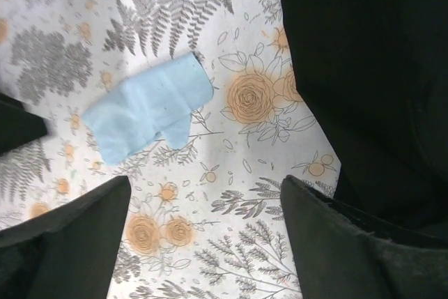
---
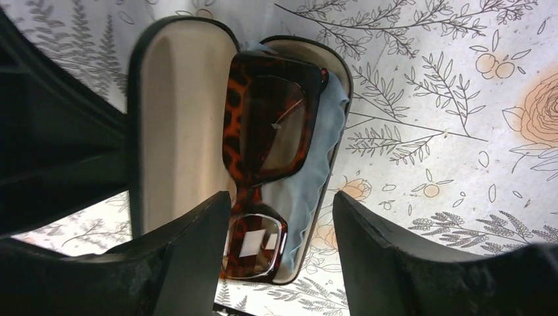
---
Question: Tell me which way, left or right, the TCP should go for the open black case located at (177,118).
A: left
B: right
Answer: A

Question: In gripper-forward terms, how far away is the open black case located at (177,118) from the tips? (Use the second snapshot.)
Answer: 1.9 centimeters.

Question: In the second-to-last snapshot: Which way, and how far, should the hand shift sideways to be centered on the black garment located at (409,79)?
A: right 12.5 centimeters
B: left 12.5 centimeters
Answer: A

